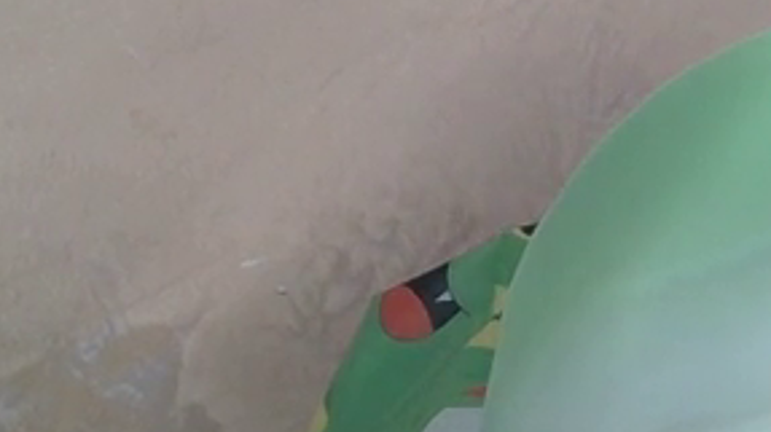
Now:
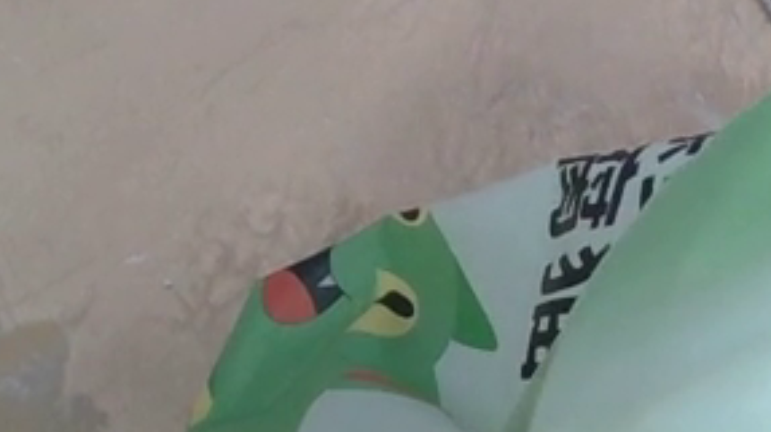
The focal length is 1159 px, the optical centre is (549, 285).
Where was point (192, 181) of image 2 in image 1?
[306, 183]
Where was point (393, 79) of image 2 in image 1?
[509, 82]
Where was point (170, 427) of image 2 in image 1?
out of view
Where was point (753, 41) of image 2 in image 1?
out of view
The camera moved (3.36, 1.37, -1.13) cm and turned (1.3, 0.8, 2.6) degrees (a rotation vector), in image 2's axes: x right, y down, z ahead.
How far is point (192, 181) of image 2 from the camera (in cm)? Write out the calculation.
Same point in image 1: (306, 183)
Lens distortion: small
With the camera's turn undone = (306, 183) rotated by (-1.3, -0.8, -2.6) degrees = (286, 221)
Disparity in x = 286 − 192 = 94 px
Pixels from centre = 286 − 549 = -263 px
Depth = (focal length × move right − pixels from centre × move ahead) ÷ disparity = (1159 × 3.36 − (-263) × (-1.13)) ÷ 94 = (3894.24 − 297.19) ÷ 94 = 3597.05 ÷ 94 = 38.3 cm
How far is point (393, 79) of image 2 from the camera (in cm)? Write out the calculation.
Same point in image 1: (509, 82)
Lens distortion: small
With the camera's turn undone = (509, 82) rotated by (-1.3, -0.8, -2.6) degrees = (484, 111)
Disparity in x = 484 − 393 = 91 px
Pixels from centre = 484 − 549 = -65 px
Depth = (focal length × move right − pixels from centre × move ahead) ÷ disparity = (1159 × 3.36 − (-65) × (-1.13)) ÷ 91 = (3894.24 − 73.45) ÷ 91 = 3820.79 ÷ 91 = 42.0 cm
